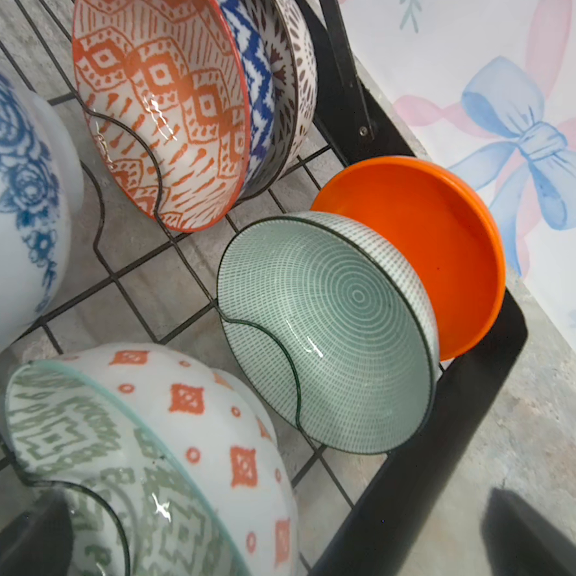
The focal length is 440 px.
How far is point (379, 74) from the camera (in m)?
0.397
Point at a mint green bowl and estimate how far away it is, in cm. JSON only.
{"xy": [323, 302], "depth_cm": 22.1}
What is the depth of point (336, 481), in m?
0.249
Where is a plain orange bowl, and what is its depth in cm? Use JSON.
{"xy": [397, 194], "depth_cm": 23.1}
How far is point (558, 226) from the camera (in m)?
0.359
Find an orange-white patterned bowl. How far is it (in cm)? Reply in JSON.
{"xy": [159, 69], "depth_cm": 24.0}
